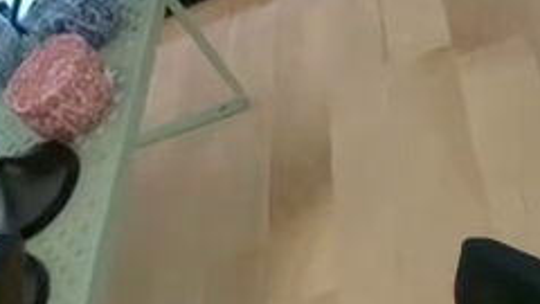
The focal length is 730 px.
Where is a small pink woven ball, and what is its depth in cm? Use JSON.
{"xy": [61, 88], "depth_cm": 41.9}
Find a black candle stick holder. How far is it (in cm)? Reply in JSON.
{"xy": [37, 176], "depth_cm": 41.9}
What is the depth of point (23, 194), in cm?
41.7
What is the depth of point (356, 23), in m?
0.583
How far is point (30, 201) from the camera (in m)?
0.412
